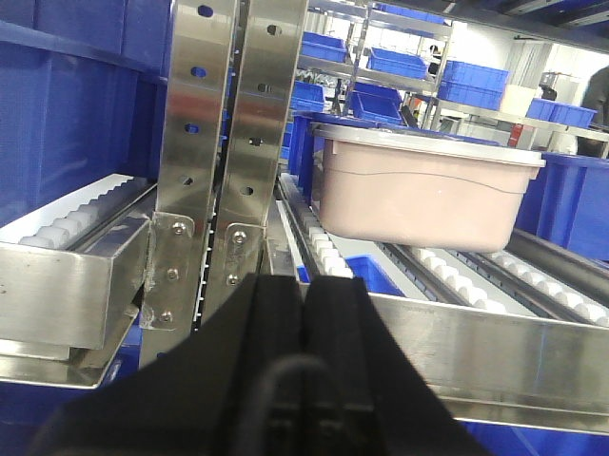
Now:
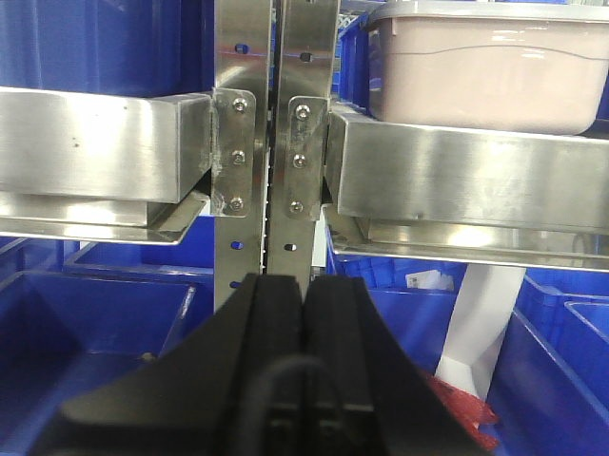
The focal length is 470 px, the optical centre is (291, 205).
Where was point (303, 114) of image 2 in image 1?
[239, 240]
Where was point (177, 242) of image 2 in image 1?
[96, 386]
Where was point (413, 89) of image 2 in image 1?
[349, 203]
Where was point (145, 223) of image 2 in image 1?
[66, 357]
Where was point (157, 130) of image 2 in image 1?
[87, 282]
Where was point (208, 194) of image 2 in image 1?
[139, 307]
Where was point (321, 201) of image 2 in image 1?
hidden
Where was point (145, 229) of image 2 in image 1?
[65, 365]
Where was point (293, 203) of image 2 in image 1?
hidden
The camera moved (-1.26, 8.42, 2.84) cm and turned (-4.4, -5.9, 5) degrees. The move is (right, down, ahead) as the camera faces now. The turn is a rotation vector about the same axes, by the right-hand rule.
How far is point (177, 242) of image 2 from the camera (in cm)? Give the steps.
Same point in image 1: (96, 386)
Lens distortion: small
Corrected for the turn = (96, 386) rotated by (4.4, 5.9, -5) degrees = (169, 353)
Disparity in y = 353 - 242 = 111 px
Pixels from centre = 353 - 205 = 148 px
Depth = (focal length * move down - pixels from centre * move ahead) / disparity = (470 * 8.42 - 148 * 2.84) / 111 = (3957.4 - 420.32) / 111 = 3537.08 / 111 = 31.9 cm
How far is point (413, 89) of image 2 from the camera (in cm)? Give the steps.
Same point in image 1: (349, 203)
Lens distortion: small
Corrected for the turn = (349, 203) rotated by (4.4, 5.9, -5) degrees = (397, 159)
Disparity in y = 159 - 89 = 70 px
Pixels from centre = 159 - 205 = -46 px
Depth = (focal length * move down - pixels from centre * move ahead) / disparity = (470 * 8.42 - (-46) * 2.84) / 70 = (3957.4 - (-130.64)) / 70 = 4088.04 / 70 = 58.4 cm
